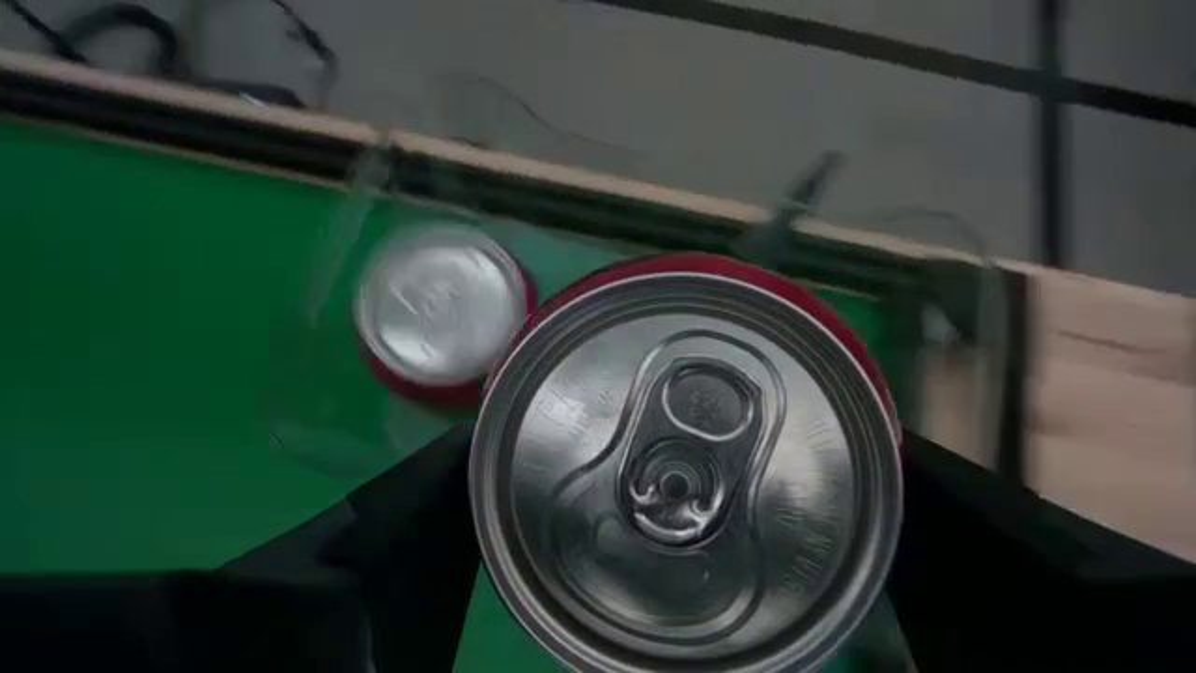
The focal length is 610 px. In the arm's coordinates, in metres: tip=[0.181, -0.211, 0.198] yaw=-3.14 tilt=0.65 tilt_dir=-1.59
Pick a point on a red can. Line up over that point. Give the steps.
Red can: at (683, 466)
Spot straight below the gripper: (660, 443)
Error right in the image ≈ 0.000 m
Error up in the image ≈ -0.006 m
Image right, in the arm's axes = (cos(yaw), sin(yaw)) = (cos(-3.14), sin(-3.14)) = (-1.000, -0.002)
Image up, in the arm's axes = (-sin(yaw), cos(yaw)) = (0.002, -1.000)
Move = error right × image right + error up × image up = 0.000 × (-1.000, -0.002) + (-0.006) × (0.002, -1.000) = (0.000, 0.006) m
Target = tip + move = (0.181, -0.211) + (0.000, 0.006) = (0.181, -0.205) m
Length of the move = √(0.000² + 0.006²) = 0.006 m
Lined up already (within 0.02 m)? 0.006 < 0.02, so yes
